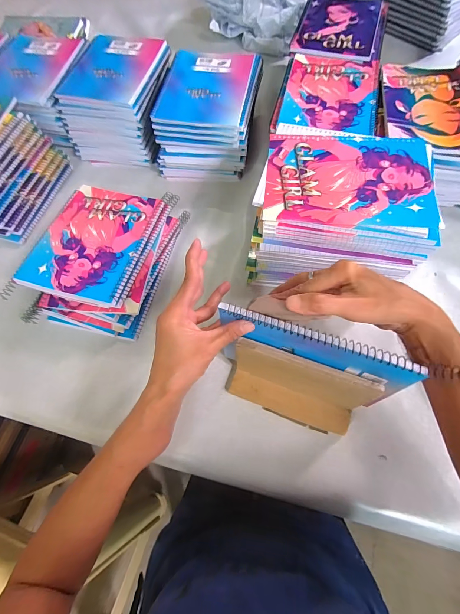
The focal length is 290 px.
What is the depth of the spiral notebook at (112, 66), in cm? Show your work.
Edges: (55, 97), (168, 46)
Actual span ~ 23.8 cm
Apparent span = sqrt((168 - 55)**2 + (97 - 46)**2) = 124 px
Depth = focal length * actual span / apparent span = 290 * 23.8 / 124 = 55.7 cm
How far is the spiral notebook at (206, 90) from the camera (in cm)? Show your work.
Edges: (152, 121), (261, 58)
Actual span ~ 22.0 cm
Apparent span = sqrt((261 - 152)**2 + (121 - 58)**2) = 126 px
Depth = focal length * actual span / apparent span = 290 * 22.0 / 126 = 50.6 cm
